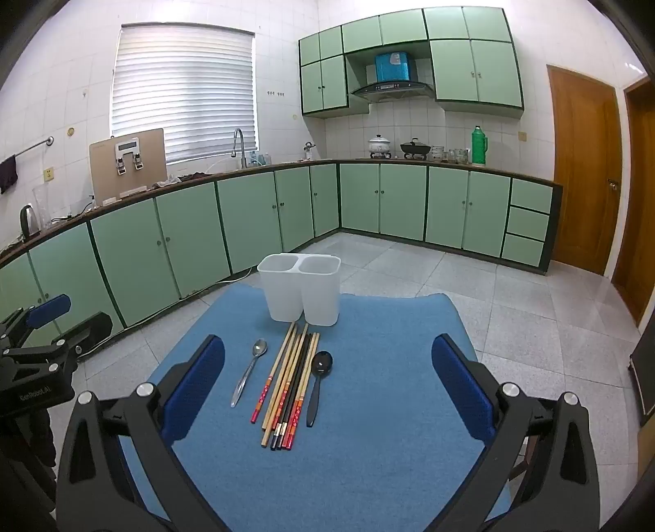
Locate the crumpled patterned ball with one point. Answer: I can't answer that: there isn't a crumpled patterned ball in the photo.
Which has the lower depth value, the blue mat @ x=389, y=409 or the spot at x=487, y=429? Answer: The spot at x=487, y=429
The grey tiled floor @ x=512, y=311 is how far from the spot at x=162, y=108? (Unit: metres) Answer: 2.94 m
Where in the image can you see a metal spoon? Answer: x=250, y=370
